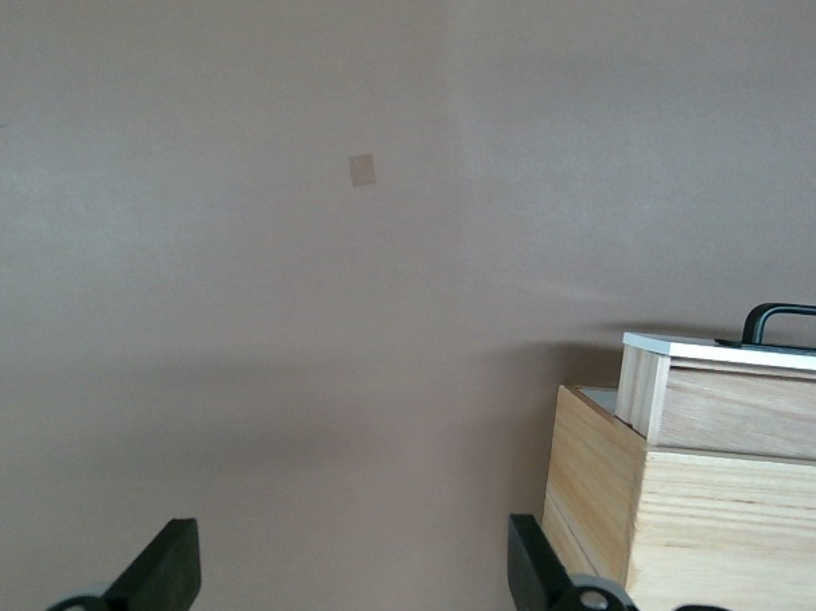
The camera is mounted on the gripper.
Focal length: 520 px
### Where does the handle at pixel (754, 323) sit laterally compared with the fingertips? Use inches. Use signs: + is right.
10.6

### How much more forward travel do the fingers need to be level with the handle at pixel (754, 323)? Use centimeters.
20.9

